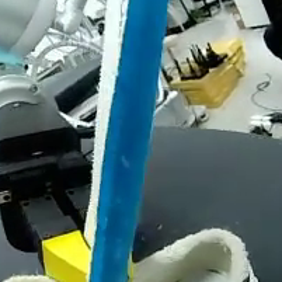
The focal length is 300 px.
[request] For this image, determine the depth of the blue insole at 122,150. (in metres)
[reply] Around 0.060 m
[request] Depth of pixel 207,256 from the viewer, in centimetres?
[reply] Around 17.4 cm
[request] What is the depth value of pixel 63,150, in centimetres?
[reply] Around 20.6 cm
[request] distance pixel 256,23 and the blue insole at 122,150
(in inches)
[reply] Around 167.2 in
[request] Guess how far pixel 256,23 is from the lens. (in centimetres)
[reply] Around 363.4 cm
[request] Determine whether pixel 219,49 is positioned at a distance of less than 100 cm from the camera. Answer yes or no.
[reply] No
